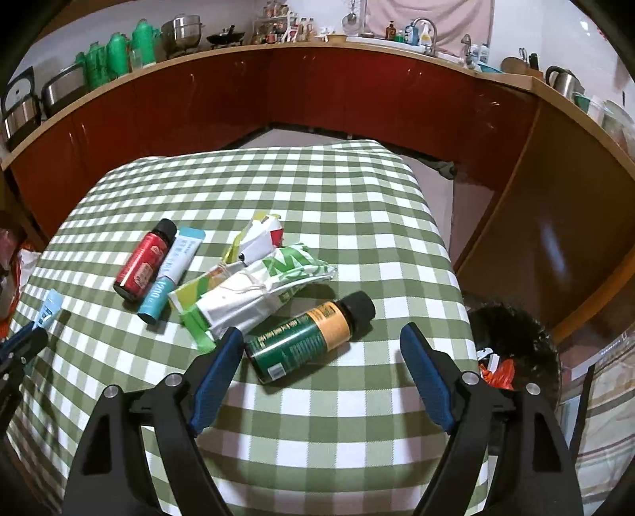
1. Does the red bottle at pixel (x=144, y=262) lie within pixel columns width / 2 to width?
no
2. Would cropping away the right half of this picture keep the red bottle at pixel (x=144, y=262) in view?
yes
